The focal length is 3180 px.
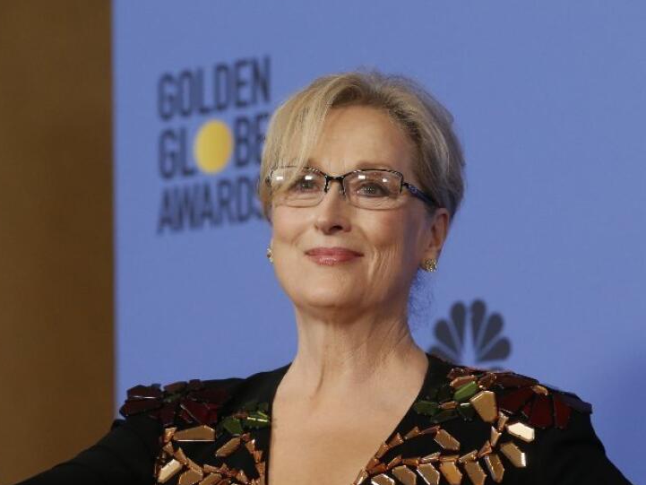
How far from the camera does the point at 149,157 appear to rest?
7502 millimetres

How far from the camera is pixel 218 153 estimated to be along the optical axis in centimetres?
729

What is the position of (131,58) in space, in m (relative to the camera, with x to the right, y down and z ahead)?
(-0.46, -0.44, 7.62)

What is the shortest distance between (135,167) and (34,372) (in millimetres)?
3700

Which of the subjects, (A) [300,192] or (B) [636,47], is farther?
(B) [636,47]

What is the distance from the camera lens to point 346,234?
4614 mm

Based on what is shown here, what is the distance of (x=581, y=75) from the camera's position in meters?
6.10

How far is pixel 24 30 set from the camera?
11198 mm

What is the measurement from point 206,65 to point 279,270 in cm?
272

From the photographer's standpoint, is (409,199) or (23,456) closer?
(409,199)

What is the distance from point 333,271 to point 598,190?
60.2 inches

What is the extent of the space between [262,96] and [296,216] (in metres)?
2.53

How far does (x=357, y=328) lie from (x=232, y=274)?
2.50 metres

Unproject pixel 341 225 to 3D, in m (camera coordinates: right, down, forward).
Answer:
(0.03, -0.02, 4.60)

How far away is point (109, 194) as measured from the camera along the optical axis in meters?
11.7

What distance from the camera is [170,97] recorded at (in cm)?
748

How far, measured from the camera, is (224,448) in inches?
182

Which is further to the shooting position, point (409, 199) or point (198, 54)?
point (198, 54)

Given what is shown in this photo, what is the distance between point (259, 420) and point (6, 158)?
648cm

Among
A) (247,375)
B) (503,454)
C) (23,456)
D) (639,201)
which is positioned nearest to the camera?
(503,454)

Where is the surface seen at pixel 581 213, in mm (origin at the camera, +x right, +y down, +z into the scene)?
(493, -55, 6073)

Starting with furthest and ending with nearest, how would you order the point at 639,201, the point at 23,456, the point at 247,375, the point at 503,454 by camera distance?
the point at 23,456
the point at 247,375
the point at 639,201
the point at 503,454

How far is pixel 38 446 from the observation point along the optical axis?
11101 mm
